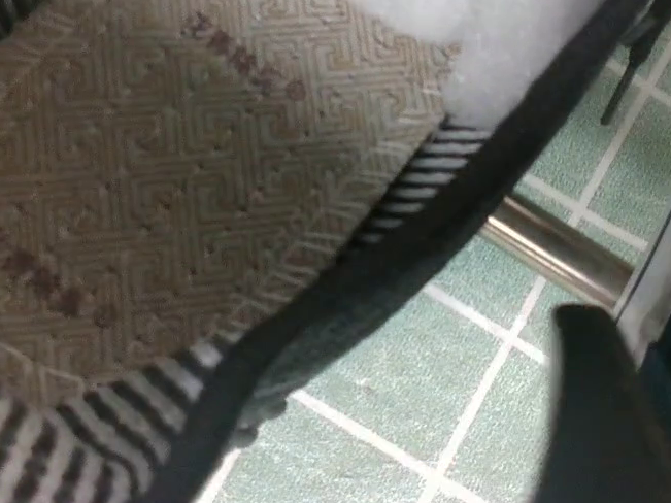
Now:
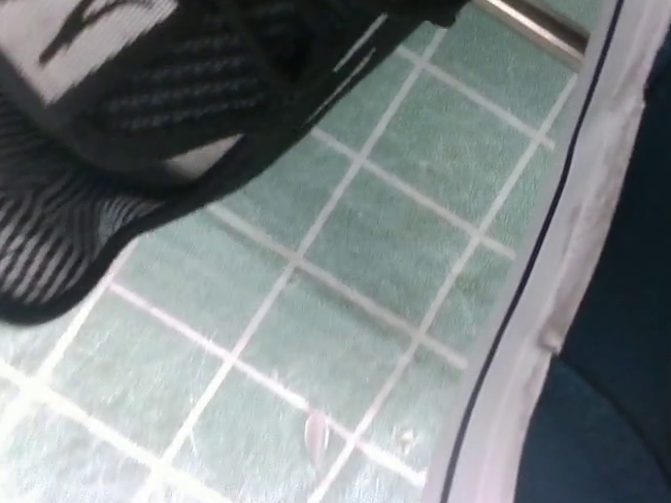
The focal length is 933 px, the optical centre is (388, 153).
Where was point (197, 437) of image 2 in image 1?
out of view
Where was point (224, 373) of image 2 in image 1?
out of view
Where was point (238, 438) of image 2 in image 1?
out of view
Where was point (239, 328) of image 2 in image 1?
out of view
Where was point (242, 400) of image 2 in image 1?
out of view
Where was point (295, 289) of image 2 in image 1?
out of view
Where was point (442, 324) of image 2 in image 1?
out of view
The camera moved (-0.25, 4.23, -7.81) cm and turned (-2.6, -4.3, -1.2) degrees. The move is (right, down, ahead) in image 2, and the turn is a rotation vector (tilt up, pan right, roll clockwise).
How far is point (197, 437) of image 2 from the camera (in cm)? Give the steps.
Match in image 1: out of view, so can't triangulate
Depth by eye ≈ 30.4 cm
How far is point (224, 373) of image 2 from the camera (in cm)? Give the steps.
Match in image 1: out of view, so can't triangulate
Depth by eye ≈ 30.6 cm
